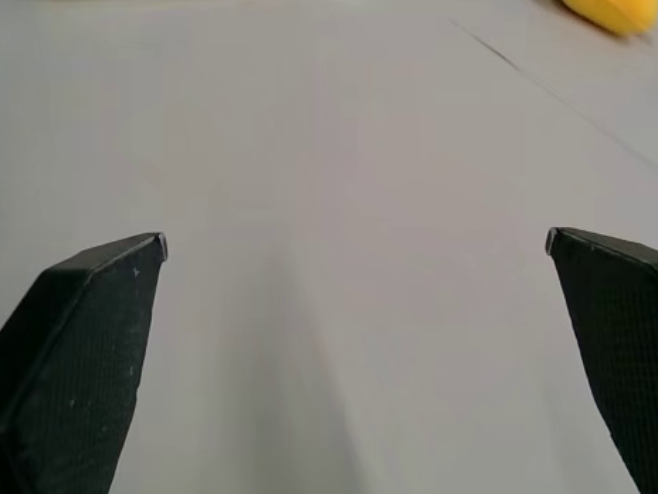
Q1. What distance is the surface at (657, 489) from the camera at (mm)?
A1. Roughly 72 millimetres.

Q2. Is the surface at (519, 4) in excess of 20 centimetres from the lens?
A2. Yes.

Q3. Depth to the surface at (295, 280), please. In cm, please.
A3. Roughly 17.9 centimetres.

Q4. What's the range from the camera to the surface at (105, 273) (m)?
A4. Roughly 0.078 metres.

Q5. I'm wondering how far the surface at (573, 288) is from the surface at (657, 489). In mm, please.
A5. Roughly 34 millimetres.

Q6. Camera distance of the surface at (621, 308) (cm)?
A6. Roughly 7.9 centimetres.

